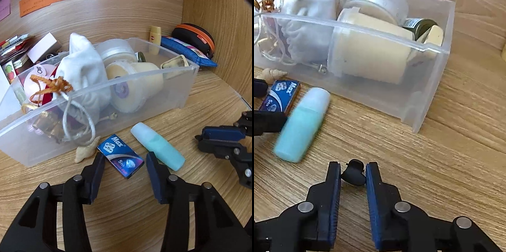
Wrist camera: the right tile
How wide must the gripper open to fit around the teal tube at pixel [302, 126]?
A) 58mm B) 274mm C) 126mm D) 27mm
D
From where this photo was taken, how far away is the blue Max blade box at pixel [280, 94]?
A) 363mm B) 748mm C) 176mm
C
